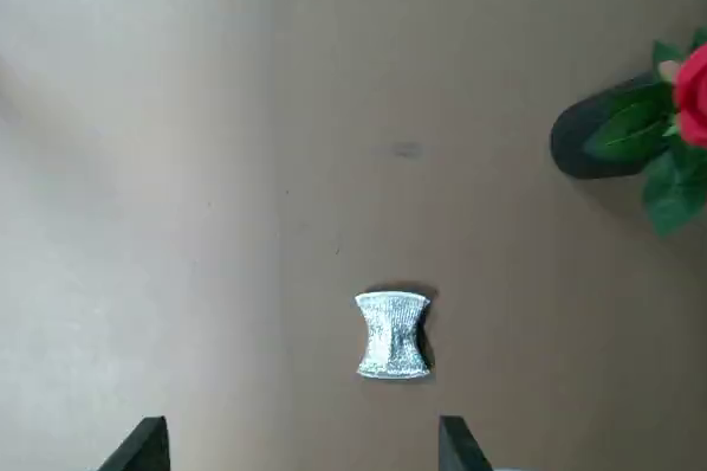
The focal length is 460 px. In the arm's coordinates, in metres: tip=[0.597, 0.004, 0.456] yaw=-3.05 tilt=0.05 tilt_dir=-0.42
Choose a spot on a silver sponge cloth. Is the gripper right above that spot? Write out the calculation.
Silver sponge cloth: pixel (393, 313)
Where the gripper would land: (341, 270)
Error right in the picture ≈ 0.066 m
Error up in the picture ≈ -0.053 m
Picture right, in the arm's axes = (cos(yaw), sin(yaw)) = (cos(-3.05), sin(-3.05)) = (-0.996, -0.091)
Picture up, in the arm's axes = (-sin(yaw), cos(yaw)) = (0.091, -0.996)
Move = error right × picture right + error up × picture up = 0.066 × (-0.996, -0.091) + (-0.053) × (0.091, -0.996) = (-0.071, 0.047) m
New position = tip + move = (0.597, 0.004) + (-0.071, 0.047) = (0.526, 0.051) m
Length of the move = √((-0.071)² + 0.047²) = 0.085 m
Lined up (within 0.02 m)? 0.085 ≥ 0.02, so no
